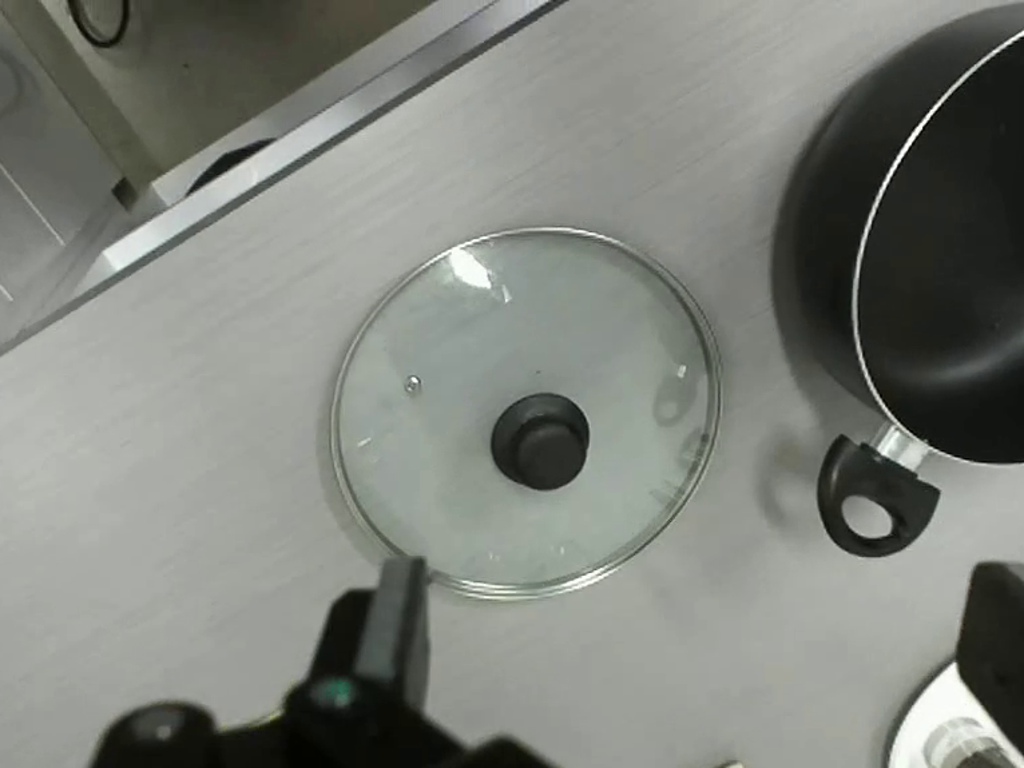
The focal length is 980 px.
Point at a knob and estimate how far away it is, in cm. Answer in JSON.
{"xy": [538, 429], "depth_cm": 59.3}
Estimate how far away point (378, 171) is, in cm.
53.7
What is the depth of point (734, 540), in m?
0.682
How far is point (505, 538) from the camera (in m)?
0.650
